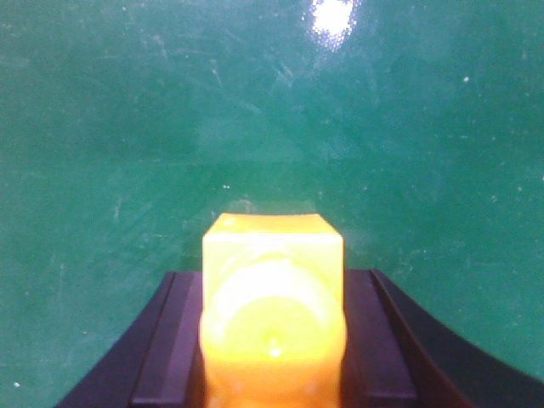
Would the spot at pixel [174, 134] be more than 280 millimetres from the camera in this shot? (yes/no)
no
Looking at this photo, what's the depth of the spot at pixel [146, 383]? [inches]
2.9
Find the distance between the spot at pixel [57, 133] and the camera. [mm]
161
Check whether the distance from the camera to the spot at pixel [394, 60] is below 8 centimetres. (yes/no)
no
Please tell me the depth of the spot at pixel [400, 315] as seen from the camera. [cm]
9.0
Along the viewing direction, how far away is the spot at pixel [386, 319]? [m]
0.095
